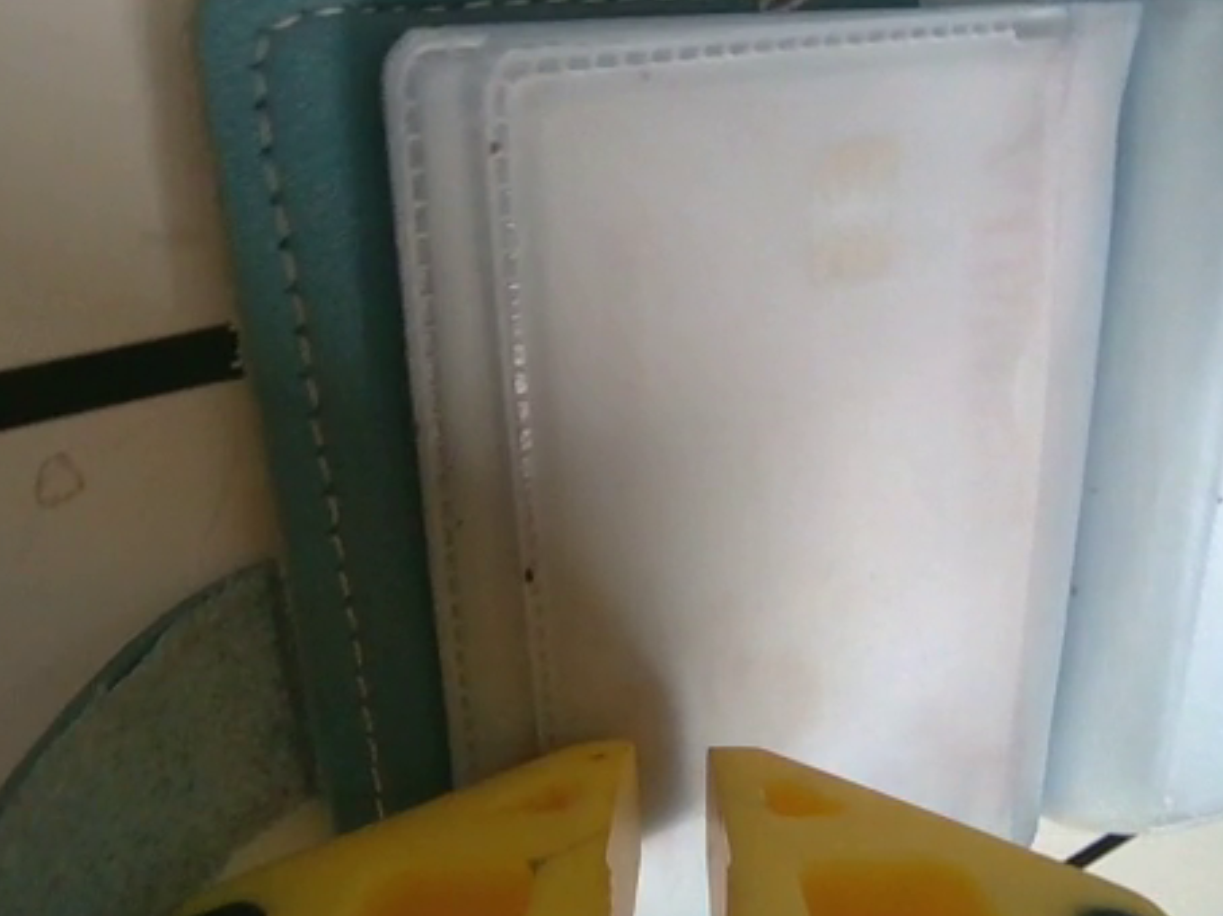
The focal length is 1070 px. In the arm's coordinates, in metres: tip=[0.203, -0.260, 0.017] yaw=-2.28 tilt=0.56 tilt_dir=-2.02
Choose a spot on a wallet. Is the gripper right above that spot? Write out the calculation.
Wallet: pixel (324, 429)
Where the gripper would land: (658, 785)
Offset right in the image ≈ -0.025 m
Offset up in the image ≈ 0.037 m
Image right, in the arm's axes = (cos(yaw), sin(yaw)) = (cos(-2.28), sin(-2.28)) = (-0.651, -0.759)
Image up, in the arm's axes = (-sin(yaw), cos(yaw)) = (0.759, -0.651)
Move = offset right × image right + offset up × image up = -0.025 × (-0.651, -0.759) + 0.037 × (0.759, -0.651) = (0.044, -0.005) m
Goal = tip + move = (0.203, -0.260) + (0.044, -0.005) = (0.247, -0.265) m
Length of the move = √(0.044² + (-0.005)²) = 0.044 m
Lined up (within 0.02 m)? 0.044 ≥ 0.02, so no
